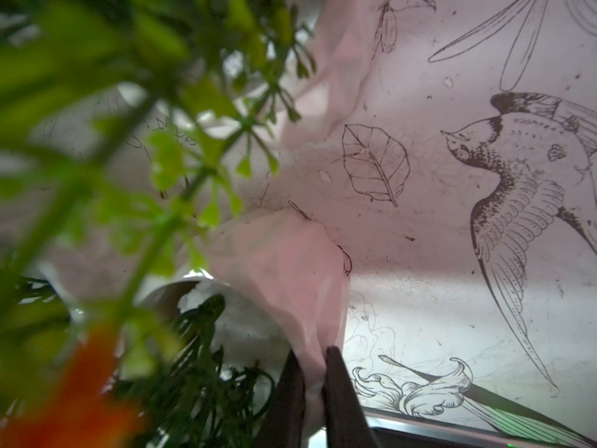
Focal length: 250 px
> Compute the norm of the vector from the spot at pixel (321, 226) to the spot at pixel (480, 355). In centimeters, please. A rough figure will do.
12cm
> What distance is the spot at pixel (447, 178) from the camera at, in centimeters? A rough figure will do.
13cm
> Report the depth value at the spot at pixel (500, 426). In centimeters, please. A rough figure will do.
15cm
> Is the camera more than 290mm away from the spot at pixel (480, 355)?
no
